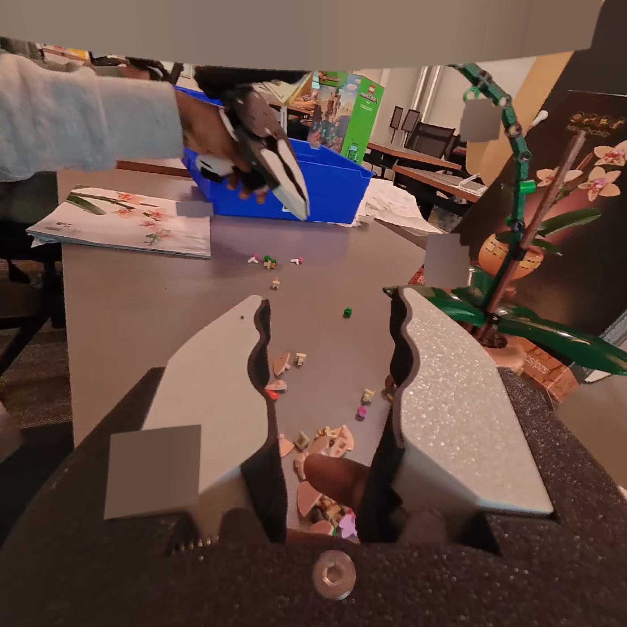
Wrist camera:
The surface at column 522, row 195 is how far from the surface at column 340, row 334, in mm? Return JSON.
Answer: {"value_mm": 197}
The surface at column 195, row 280 is how far from the surface at column 598, row 193, in mm? Return JSON.
Answer: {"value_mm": 392}
The surface at column 513, row 500 is how far from the surface at column 163, row 172, in mm? Return JSON.
Answer: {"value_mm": 797}
What's the z-distance of the surface at column 163, row 172 from the camera, in mm? Return JSON.
Answer: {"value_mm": 724}
Give the depth of the surface at column 265, row 490 relative to the camera. (in mm) Return JSON.
Answer: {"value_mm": 73}
camera to the surface at column 522, row 195 distance pls
(in mm) Return JSON.
Answer: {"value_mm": 211}
distance from camera to the surface at column 340, row 334, in mm? Return JSON.
Answer: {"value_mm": 355}
Tell me if the surface at column 195, row 280 is farther away than the surface at column 513, row 500. Return JSON.
Answer: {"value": true}
